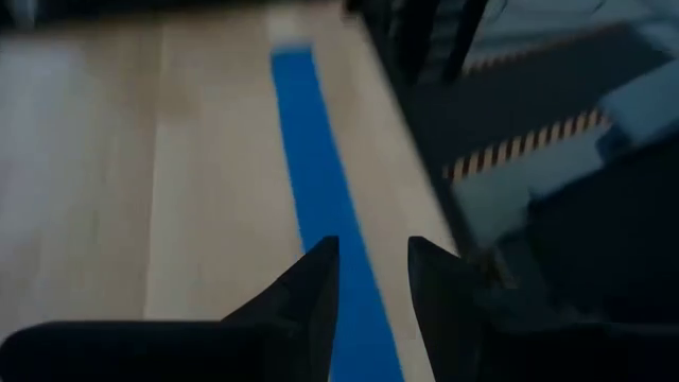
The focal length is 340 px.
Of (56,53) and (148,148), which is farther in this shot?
(56,53)

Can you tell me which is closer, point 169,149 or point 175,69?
point 169,149

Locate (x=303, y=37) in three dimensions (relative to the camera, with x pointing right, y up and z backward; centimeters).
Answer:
(-4.8, 19.9, -43.5)

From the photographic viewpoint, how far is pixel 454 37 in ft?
1.849

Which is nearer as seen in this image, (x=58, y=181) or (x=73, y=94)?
(x=58, y=181)

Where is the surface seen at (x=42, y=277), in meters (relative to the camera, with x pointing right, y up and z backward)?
(-0.239, -0.067, -0.271)

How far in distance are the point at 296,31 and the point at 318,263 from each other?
1.399 ft

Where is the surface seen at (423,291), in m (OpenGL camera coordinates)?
(0.022, -0.026, -0.090)

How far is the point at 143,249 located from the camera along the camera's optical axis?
0.285m

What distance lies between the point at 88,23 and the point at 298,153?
1.159ft

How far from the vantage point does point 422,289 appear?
91mm

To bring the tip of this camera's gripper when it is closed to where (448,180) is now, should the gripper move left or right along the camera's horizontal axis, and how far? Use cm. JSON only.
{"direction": "right", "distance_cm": 9.1}

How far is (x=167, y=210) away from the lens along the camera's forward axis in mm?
304

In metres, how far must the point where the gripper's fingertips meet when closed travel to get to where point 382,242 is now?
0.185

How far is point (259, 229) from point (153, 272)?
0.090 m

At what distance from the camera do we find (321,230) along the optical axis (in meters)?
0.296

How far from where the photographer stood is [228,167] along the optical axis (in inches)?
12.95

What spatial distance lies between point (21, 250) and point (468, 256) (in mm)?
370

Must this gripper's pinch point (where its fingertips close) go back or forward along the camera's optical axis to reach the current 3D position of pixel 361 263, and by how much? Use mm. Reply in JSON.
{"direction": "forward", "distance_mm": 172}

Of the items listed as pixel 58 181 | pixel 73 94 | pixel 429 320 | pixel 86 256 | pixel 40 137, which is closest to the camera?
pixel 429 320

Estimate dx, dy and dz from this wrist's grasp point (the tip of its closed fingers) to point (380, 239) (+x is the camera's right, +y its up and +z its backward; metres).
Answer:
(0.023, -0.019, -0.184)

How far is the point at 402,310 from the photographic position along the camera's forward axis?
264 millimetres

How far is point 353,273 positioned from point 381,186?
8.8cm

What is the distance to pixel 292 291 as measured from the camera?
2.73 inches

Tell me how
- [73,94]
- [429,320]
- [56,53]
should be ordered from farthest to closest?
1. [56,53]
2. [73,94]
3. [429,320]

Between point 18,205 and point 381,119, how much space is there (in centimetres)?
34.8

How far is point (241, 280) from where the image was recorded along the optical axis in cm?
27.3
